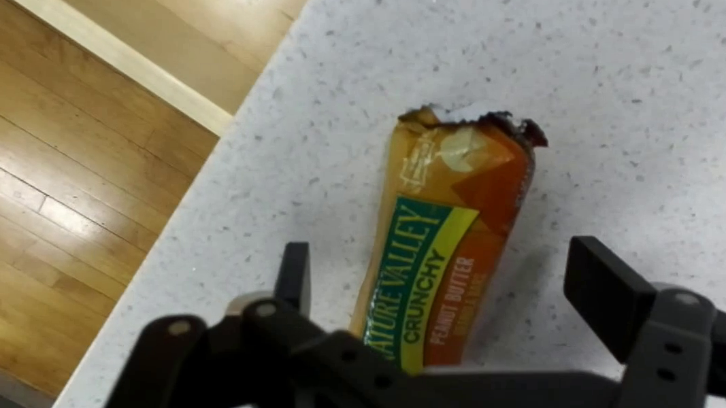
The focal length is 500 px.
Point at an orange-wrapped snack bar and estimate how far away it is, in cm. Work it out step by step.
Position in the image: (460, 164)
Edge pixels: (380, 210), (499, 258)
Apparent size = sqrt((499 - 380)^2 + (258 - 210)^2) = 128 px
True size ≈ 4.0 cm
Depth = focal length * true size / apparent size = 500 * 4.0 / 128 = 15.6 cm
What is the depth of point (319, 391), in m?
0.092
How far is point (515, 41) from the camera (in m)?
0.151
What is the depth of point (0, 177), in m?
1.131
